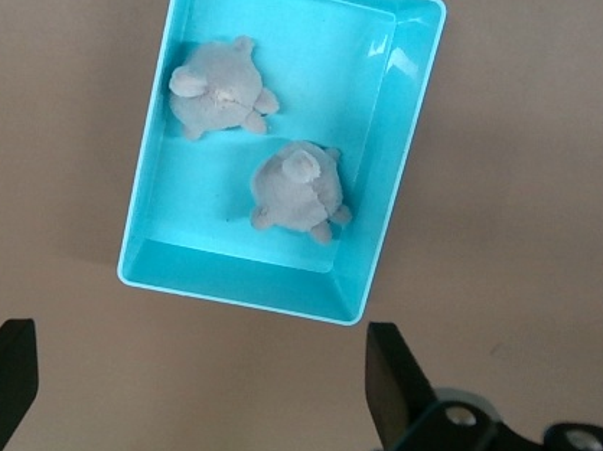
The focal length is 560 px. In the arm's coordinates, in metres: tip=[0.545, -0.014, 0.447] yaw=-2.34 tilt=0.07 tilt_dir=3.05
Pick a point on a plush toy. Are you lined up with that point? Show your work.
Plush toy: pixel (218, 92)
Where the gripper would land: (209, 141)
Offset right in the image ≈ 0.010 m
Offset up in the image ≈ 0.057 m
Image right, in the arm's axes = (cos(yaw), sin(yaw)) = (cos(-2.34), sin(-2.34)) = (-0.696, -0.718)
Image up, in the arm's axes = (-sin(yaw), cos(yaw)) = (0.718, -0.696)
Move = offset right × image right + offset up × image up = 0.010 × (-0.696, -0.718) + 0.057 × (0.718, -0.696) = (0.034, -0.047) m
Target = tip + move = (0.545, -0.014) + (0.034, -0.047) = (0.579, -0.061) m
Length of the move = √(0.034² + (-0.047)²) = 0.058 m
Lined up (within 0.02 m)? 0.058 ≥ 0.02, so no
